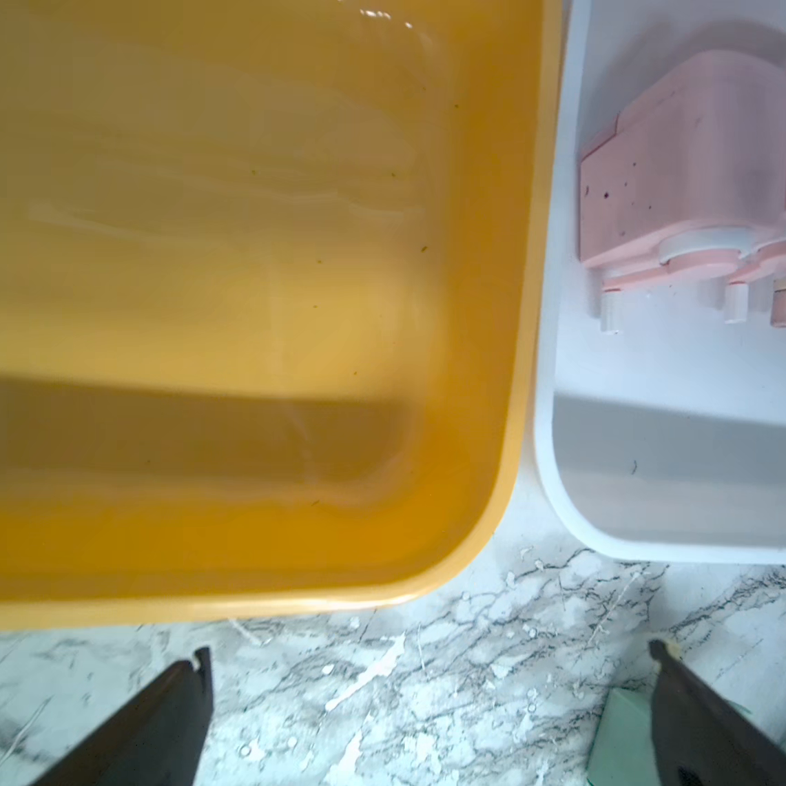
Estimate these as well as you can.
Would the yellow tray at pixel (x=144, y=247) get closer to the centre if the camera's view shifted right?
No
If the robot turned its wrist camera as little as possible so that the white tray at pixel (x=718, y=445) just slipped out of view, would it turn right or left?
Left
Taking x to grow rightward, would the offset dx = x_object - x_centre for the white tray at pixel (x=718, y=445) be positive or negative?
Positive
